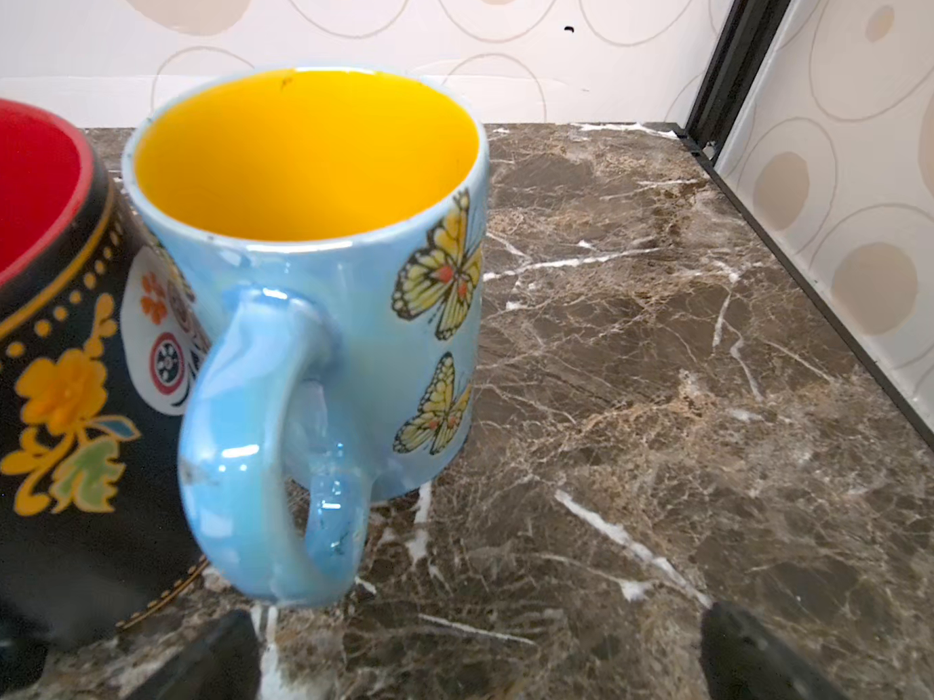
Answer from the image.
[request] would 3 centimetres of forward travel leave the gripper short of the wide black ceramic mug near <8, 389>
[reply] no
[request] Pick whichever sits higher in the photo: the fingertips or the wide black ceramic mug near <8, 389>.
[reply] the wide black ceramic mug near <8, 389>
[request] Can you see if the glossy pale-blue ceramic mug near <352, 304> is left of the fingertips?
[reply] yes
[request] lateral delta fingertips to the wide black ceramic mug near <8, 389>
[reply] left by 8.6 centimetres
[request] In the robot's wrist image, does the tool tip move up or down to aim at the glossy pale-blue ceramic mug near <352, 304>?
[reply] up
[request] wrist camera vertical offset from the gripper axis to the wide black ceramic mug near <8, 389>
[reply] up by 4.7 centimetres
